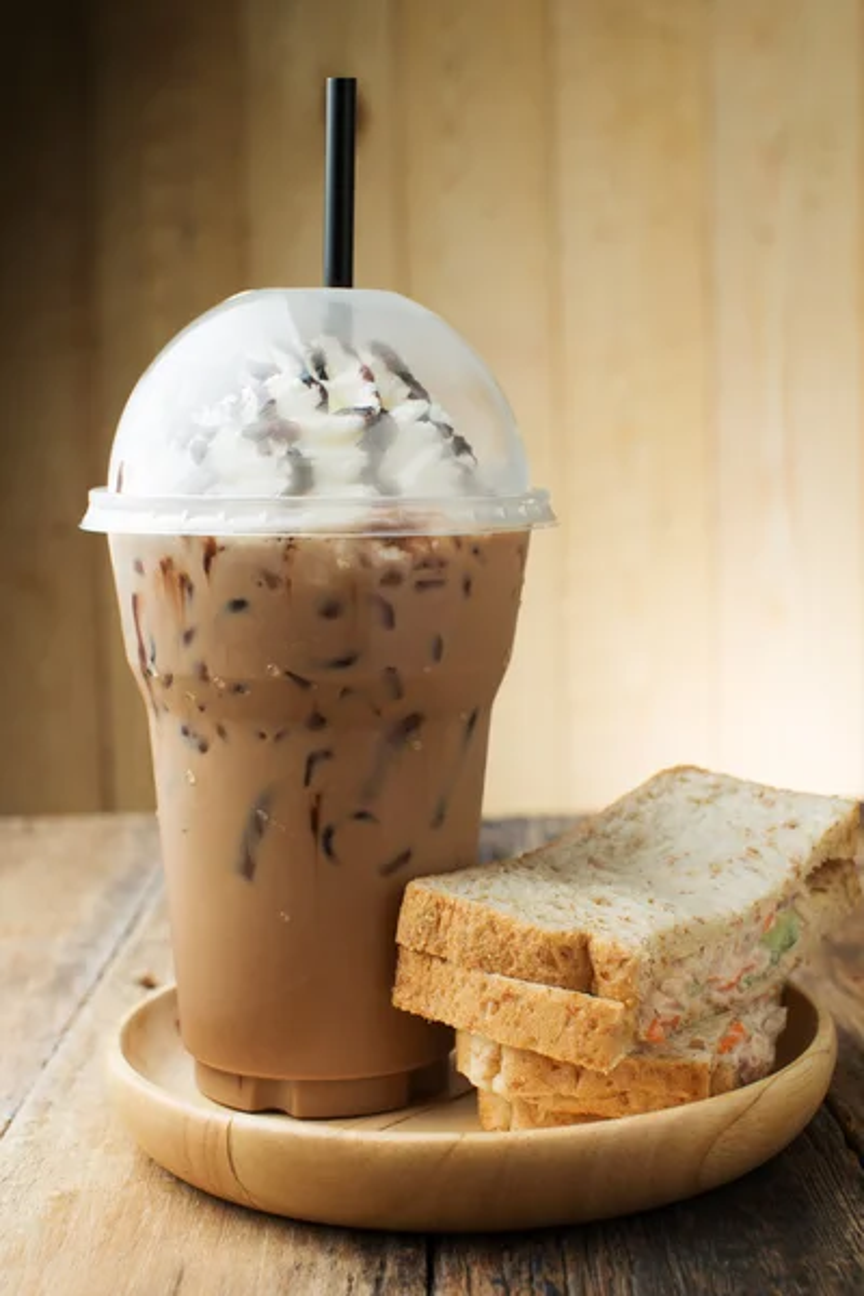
[request] What length does the plastic cup have?
(a) 18.1 cm
(b) 34.8 cm
(c) 9.4 cm
[reply] (a)
[request] Estimate depth: the sandwich located at 633,1074.
(a) 49.4 cm
(b) 89.6 cm
[reply] (a)
[request] I want to know how far the round wooden tray located at 454,1145 is from the plastic cup located at 312,666.
(a) 10.7 cm
(b) 5.2 cm
[reply] (a)
[request] what depth is the slice of bread located at 636,888 at
(a) 52.9 cm
(b) 357.3 cm
(c) 189.1 cm
(d) 100.0 cm
[reply] (a)
[request] how far between the clear dome lid located at 316,426 and the slice of bread located at 636,888
(a) 12.6 cm
(b) 24.4 cm
[reply] (a)
[request] Compute the depth of the clear dome lid in camera coordinates.
(a) 50.6 cm
(b) 97.2 cm
(c) 26.3 cm
[reply] (a)
